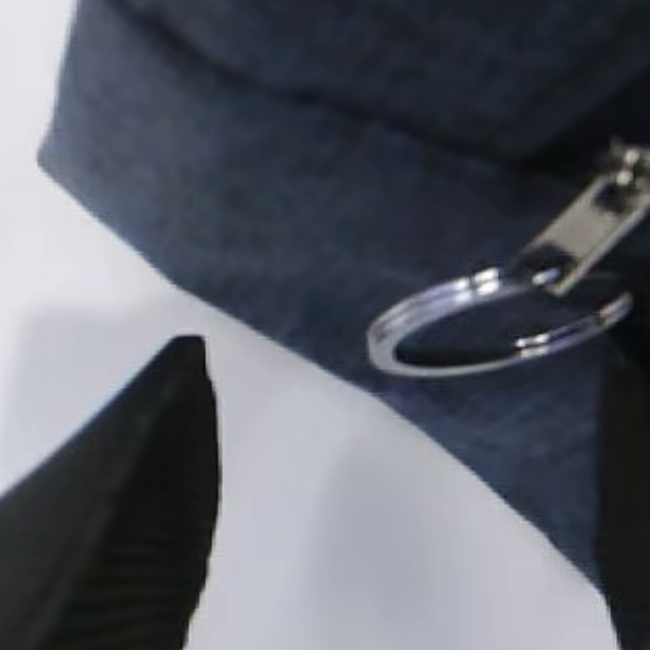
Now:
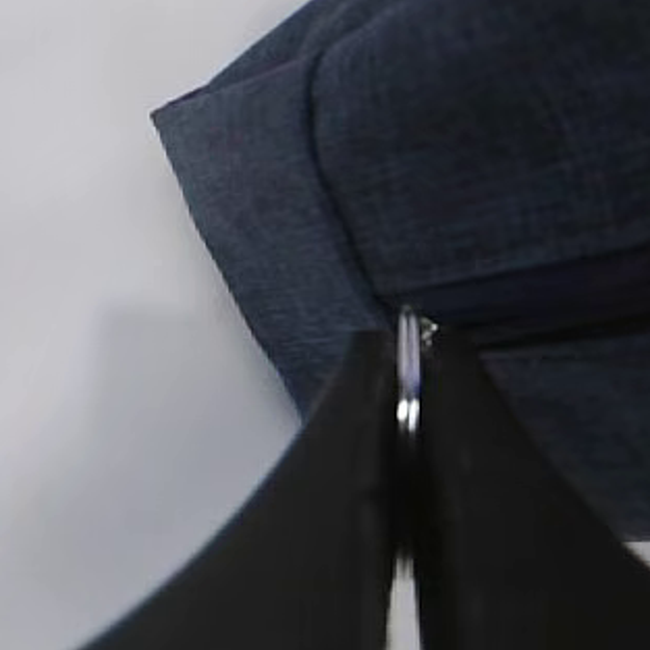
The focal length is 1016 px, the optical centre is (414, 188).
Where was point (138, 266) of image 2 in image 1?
[102, 281]
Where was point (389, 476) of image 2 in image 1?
on the gripper
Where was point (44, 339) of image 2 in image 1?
[4, 429]
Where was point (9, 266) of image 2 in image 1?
out of view
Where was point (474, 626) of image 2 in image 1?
on the gripper
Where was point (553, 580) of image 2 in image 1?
on the gripper
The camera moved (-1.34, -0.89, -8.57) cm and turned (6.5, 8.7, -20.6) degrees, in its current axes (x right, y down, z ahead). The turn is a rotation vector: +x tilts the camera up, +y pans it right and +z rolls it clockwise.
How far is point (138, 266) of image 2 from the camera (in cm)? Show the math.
Match in image 1: (102, 281)
Lens distortion: small
Without the rotation = (102, 281) rotated by (-6.5, -8.7, 20.6) degrees = (-113, 252)
Shift in x = -113 - 138 = -251 px
Pixels from centre = -113 - 414 = -527 px
Depth = (focal length × move right - pixels from centre × move ahead) / shift = (1016 × (-1.34) - (-527) × (-8.57)) / (-251) = (-1361.44 - 4516.39) / (-251) = -5877.83 / (-251) = 23.4 cm
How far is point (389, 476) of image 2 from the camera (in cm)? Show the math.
Match in image 1: it moves with the camera, so can't triangulate
Depth ≈ 9.6 cm
